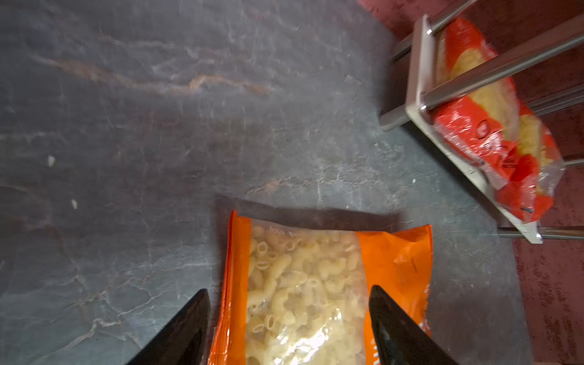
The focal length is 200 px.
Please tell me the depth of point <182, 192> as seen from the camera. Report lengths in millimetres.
It's roughly 168 millimetres from the lens.

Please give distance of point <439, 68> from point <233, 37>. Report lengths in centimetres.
That's roughly 29.9 centimetres.

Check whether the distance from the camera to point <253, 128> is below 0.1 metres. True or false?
False

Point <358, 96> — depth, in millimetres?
I'd say 313 millimetres.

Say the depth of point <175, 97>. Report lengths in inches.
Point <175, 97> sits about 7.0 inches away.

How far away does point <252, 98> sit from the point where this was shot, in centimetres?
It's 21.8 centimetres away.

